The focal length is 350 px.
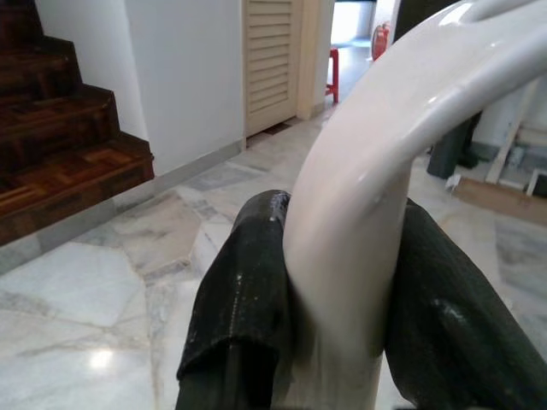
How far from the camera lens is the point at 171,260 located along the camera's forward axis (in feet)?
3.745

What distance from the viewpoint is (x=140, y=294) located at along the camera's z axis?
1.013 meters

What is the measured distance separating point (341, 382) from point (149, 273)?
110.8 cm

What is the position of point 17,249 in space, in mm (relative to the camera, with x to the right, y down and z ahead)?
(-797, 159, 1072)

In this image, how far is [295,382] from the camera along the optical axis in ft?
0.234

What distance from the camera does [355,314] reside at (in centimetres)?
6.1

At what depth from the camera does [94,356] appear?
84.8cm

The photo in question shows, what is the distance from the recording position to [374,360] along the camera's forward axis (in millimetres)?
71

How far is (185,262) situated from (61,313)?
0.363 m

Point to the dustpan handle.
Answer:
(385,145)

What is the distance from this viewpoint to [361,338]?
64 mm

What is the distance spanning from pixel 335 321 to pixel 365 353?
0.012m

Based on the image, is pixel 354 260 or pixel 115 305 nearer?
pixel 354 260

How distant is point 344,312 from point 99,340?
1004mm

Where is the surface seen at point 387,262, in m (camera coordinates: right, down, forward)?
(0.019, 0.011, 0.058)

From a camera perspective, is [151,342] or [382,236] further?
[151,342]

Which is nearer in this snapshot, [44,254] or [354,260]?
[354,260]

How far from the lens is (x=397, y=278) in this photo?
6.3 centimetres
